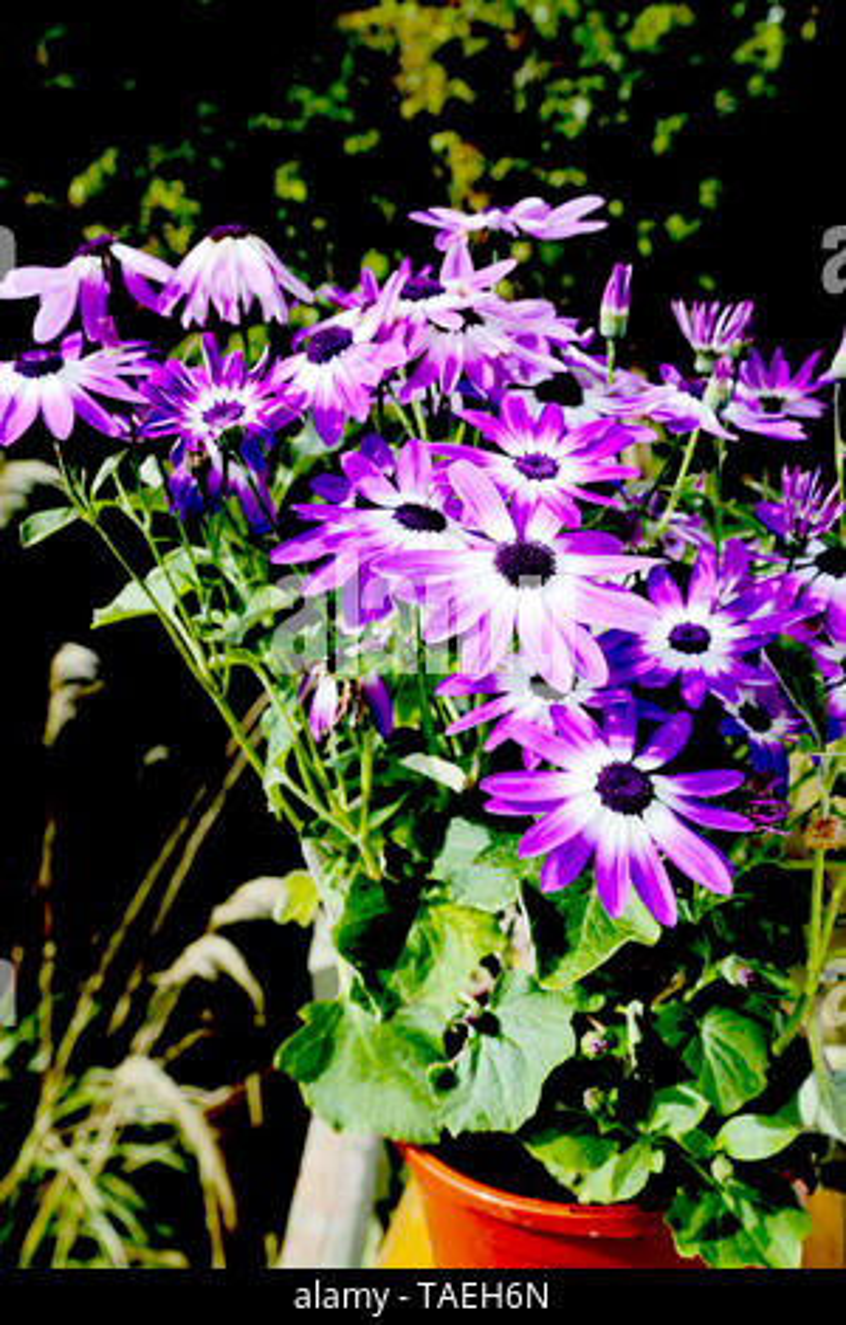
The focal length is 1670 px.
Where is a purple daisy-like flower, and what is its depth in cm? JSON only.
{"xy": [520, 587], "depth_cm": 39.4}
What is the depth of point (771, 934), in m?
0.475
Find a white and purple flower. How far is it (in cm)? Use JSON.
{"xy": [618, 810], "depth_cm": 41.6}
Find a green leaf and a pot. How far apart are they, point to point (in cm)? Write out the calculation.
Green leaf: at (365, 1072), depth ≈ 48.5 cm
Pot: at (531, 1227), depth ≈ 47.5 cm
Gap across the image ≈ 6.3 cm
Depth gap = 48.5 − 47.5 = 1.0 cm
Distance = √(gap across the image² + depth gap²) = √(6.3² + 1.0²) = 6.4 cm
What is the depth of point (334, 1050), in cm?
49.3
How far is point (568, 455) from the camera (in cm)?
42.1
